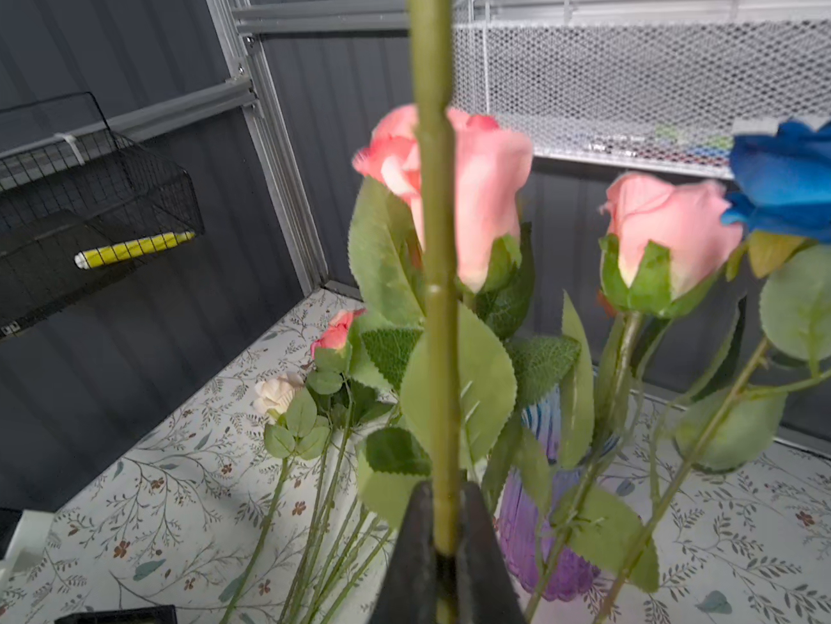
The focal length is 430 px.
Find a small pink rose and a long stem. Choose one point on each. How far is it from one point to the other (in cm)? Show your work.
Small pink rose: at (660, 213), depth ≈ 16.9 cm
Long stem: at (644, 536), depth ≈ 17.7 cm
Gap across the image ≈ 12.4 cm
Depth gap = 17.7 − 16.9 = 0.8 cm
Total distance = √(gap across the image² + depth gap²) = √(12.4² + 0.8²) = 12.4 cm
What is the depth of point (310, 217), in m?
0.858
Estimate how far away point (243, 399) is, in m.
0.669
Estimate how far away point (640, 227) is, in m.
0.173
